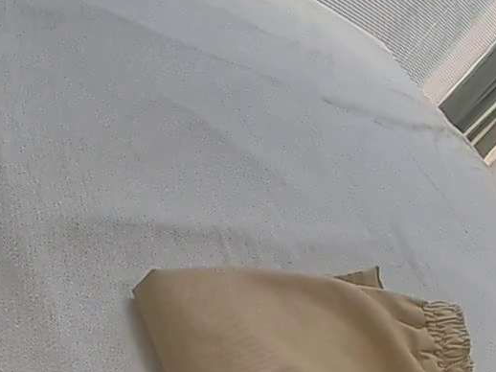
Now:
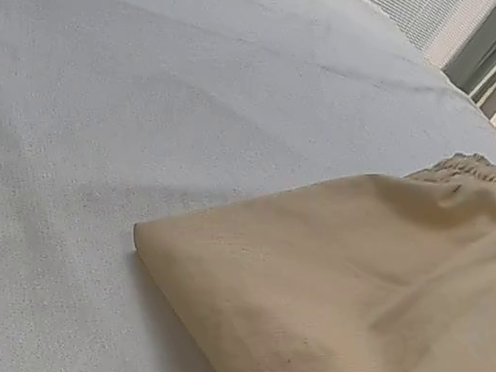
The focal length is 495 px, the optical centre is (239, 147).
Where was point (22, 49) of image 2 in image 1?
[14, 61]
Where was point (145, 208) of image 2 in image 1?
[133, 245]
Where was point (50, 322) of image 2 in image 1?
[22, 371]
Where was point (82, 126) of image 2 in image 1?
[72, 150]
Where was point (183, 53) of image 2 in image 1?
[183, 76]
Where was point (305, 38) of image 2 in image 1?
[307, 68]
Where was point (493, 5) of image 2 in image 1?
[493, 45]
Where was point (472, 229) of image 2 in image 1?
moved
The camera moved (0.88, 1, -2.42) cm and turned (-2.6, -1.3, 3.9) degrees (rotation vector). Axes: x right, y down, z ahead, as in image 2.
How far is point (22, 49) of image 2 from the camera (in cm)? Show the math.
Same point in image 1: (14, 61)
Lens distortion: too large to triangulate
Depth by eye ≈ 37.6 cm
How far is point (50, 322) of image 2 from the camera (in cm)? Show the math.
Same point in image 1: (22, 371)
Lens distortion: too large to triangulate
Depth by eye ≈ 22.8 cm
